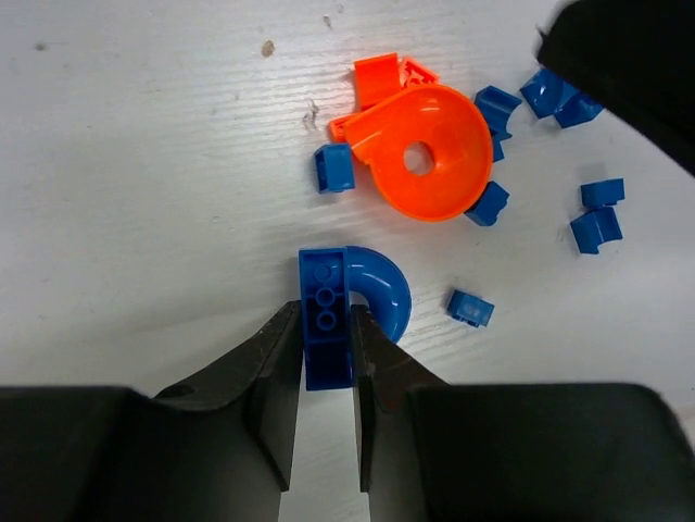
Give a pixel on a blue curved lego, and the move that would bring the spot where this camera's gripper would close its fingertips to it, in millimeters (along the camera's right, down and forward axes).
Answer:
(380, 287), offset (17, -9, 0)

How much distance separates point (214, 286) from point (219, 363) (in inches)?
2.55

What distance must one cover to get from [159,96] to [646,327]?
0.237m

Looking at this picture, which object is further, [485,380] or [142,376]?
[485,380]

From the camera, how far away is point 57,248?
13.7 cm

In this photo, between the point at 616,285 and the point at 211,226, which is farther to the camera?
the point at 616,285

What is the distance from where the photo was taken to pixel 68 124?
0.135 meters

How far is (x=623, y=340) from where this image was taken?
0.204m

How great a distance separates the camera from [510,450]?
31mm

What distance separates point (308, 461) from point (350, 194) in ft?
0.347

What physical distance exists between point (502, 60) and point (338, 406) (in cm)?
15.5

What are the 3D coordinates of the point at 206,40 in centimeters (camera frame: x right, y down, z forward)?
(-4.9, -7.7, 14.3)

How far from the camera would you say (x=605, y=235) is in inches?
7.37

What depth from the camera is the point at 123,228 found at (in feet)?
0.465

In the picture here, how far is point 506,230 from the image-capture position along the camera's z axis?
0.593 ft

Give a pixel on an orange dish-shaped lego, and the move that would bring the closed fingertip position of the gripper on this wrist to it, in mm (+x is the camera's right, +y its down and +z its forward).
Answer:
(426,156), offset (36, -60, 16)

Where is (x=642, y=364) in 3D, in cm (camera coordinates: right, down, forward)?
(14.5, 4.8, 20.9)

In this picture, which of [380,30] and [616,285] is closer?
[380,30]

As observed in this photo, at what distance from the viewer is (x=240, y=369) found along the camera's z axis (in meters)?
0.088
